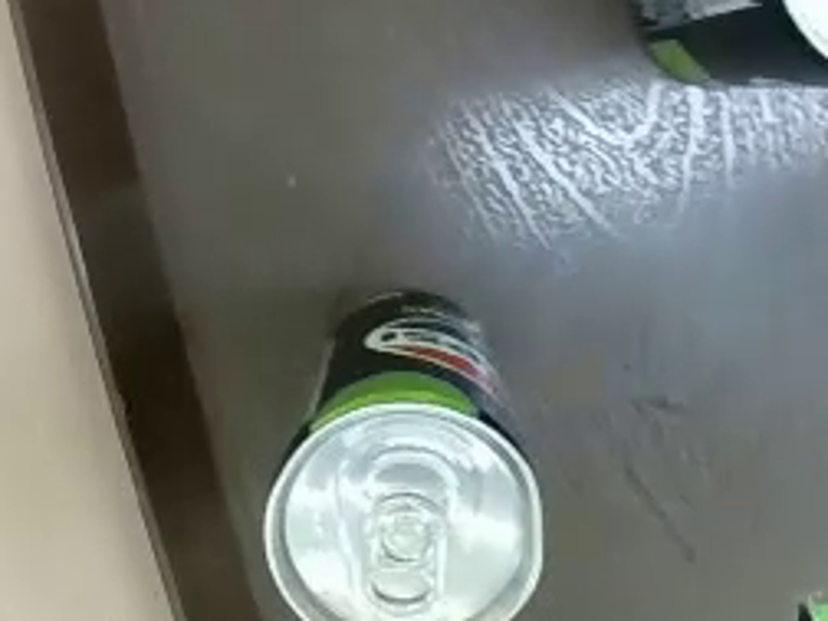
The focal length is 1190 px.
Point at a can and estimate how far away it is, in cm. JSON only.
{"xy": [402, 507], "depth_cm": 21.6}
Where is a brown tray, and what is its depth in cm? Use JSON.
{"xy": [336, 64], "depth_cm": 31.6}
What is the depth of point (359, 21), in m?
0.315
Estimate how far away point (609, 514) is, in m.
0.343
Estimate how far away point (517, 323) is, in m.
0.332
